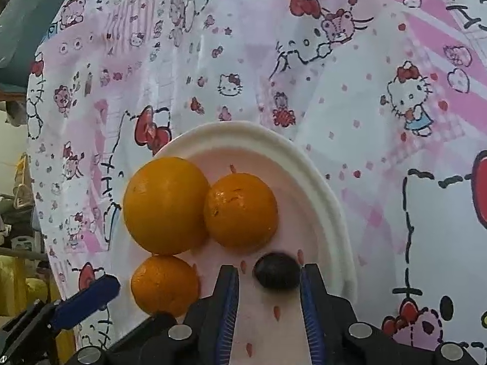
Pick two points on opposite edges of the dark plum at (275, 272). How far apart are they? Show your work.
Real span ≈ 2.2 cm
Endpoints: (274, 290), (278, 251)
Span in pixels = √((278 - 274)² + (290 - 251)²) = 39 px
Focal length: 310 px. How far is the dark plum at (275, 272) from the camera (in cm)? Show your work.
Distance from the camera = focal length · real span / span in pixels = 310 · 2.2 / 39 = 17.5 cm
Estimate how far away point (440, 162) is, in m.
0.114
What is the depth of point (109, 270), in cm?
25.0
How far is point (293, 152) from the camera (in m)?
0.151
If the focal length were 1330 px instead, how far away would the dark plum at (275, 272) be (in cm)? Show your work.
Distance from the camera = focal length · real span / span in pixels = 1330 · 2.2 / 39 = 75.0 cm
